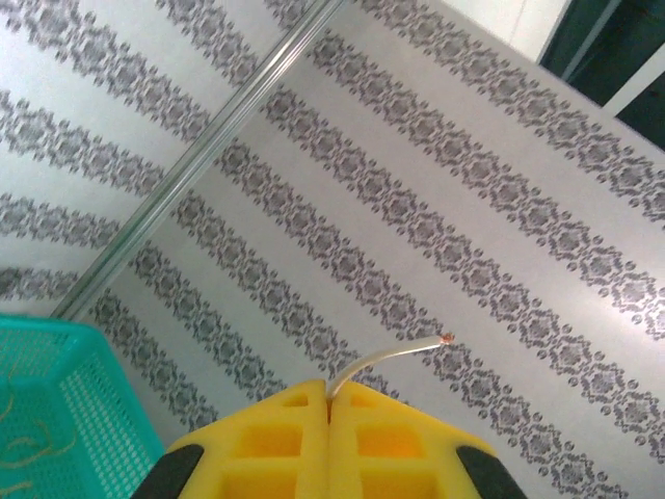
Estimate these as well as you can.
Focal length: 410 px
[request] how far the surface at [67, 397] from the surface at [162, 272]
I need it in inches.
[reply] approx. 10.4 in
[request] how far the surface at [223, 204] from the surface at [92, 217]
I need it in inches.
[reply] approx. 9.0 in
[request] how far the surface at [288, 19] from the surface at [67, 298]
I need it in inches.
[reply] approx. 27.1 in
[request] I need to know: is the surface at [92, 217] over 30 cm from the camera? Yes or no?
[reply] yes
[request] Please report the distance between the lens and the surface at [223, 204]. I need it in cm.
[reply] approx. 78.4 cm
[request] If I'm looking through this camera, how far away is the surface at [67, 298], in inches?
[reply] approx. 31.9 in
